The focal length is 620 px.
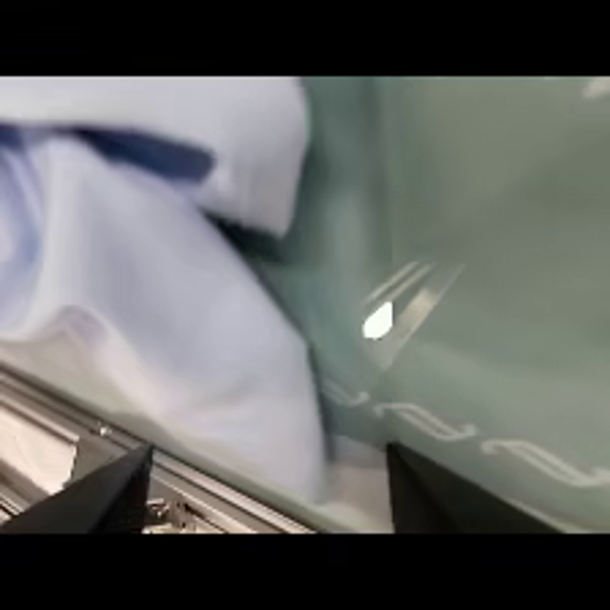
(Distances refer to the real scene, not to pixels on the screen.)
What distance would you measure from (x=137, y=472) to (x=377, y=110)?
0.387ft

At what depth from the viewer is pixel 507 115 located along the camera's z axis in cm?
14.5

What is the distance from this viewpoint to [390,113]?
164 mm

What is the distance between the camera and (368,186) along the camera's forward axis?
179 mm

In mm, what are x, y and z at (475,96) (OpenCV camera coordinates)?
(50, -57, 148)

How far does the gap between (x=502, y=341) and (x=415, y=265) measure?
33 millimetres

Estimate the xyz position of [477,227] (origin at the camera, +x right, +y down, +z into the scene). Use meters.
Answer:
(0.056, -0.029, 0.164)

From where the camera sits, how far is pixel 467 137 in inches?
6.04

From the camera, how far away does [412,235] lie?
7.03 inches

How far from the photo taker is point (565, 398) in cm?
17.6

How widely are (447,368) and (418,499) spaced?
48 millimetres

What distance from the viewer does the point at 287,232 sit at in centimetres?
20.9

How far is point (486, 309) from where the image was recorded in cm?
17.6

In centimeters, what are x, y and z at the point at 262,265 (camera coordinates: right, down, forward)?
(-0.1, -2.6, 22.5)

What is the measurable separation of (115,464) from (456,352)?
0.106 metres

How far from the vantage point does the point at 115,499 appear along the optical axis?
157 millimetres
